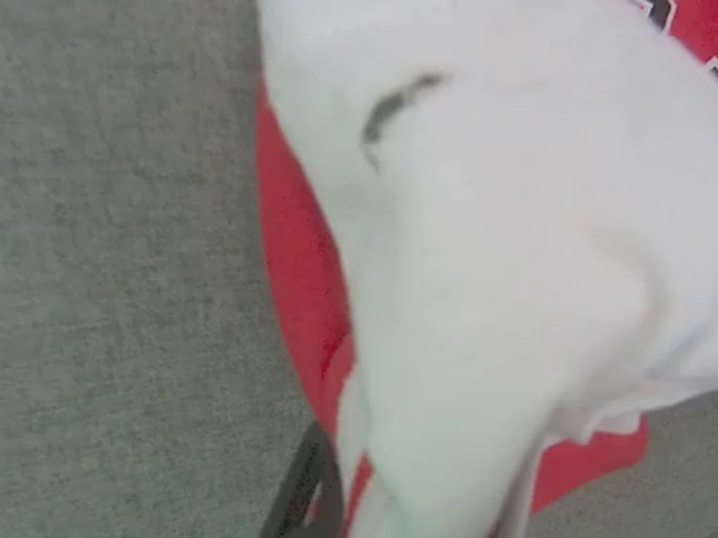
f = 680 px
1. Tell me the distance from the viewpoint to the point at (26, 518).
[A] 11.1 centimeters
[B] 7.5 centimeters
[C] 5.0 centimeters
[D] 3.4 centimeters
A
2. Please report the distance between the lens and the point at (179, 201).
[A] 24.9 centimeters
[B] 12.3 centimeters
B
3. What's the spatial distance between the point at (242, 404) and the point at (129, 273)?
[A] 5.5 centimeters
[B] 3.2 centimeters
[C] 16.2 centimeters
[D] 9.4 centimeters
B
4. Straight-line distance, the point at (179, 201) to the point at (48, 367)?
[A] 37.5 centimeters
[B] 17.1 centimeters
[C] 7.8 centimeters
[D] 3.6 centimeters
D
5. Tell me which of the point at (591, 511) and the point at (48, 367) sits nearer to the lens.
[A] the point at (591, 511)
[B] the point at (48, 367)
B
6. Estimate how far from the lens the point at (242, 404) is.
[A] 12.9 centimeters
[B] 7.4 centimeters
A
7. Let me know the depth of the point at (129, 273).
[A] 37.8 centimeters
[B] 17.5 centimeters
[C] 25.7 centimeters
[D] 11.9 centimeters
D
